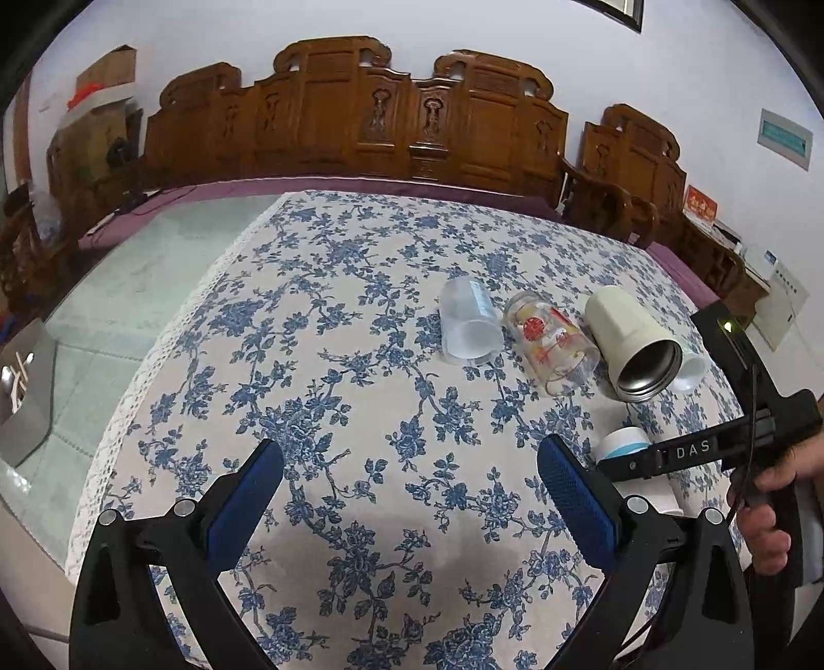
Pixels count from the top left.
<question>Estimate the frosted plastic cup's real width, not how big it looks in the image.
Options: 0.087 metres | 0.036 metres | 0.056 metres | 0.135 metres</question>
<answer>0.056 metres</answer>
<question>The frosted plastic cup — how long is it?
Options: 0.089 metres | 0.127 metres | 0.180 metres | 0.063 metres</question>
<answer>0.089 metres</answer>
<question>How far off is the cream steel-lined tumbler from whoever took this picture?
Options: 0.039 metres | 0.137 metres | 0.256 metres | 0.073 metres</question>
<answer>0.256 metres</answer>
<question>Find the real distance, not the image one, between the floral tablecloth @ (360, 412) and the frosted plastic cup @ (469, 322).
Options: 0.121 metres | 0.256 metres</question>
<answer>0.121 metres</answer>
